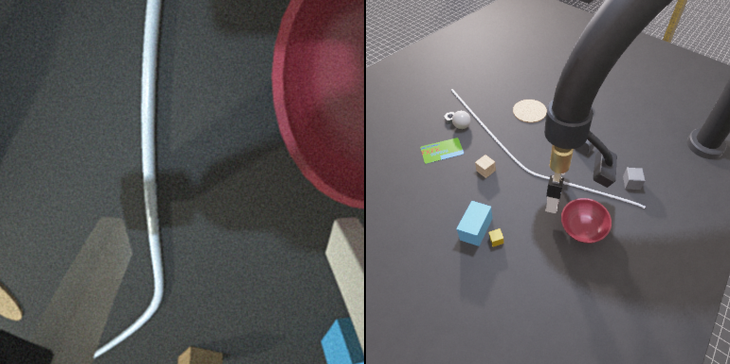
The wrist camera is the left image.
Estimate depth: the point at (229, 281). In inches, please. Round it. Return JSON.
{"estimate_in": 6}

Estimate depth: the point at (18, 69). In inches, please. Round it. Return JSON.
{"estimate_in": 4}

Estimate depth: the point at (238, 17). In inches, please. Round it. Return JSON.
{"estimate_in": 3}

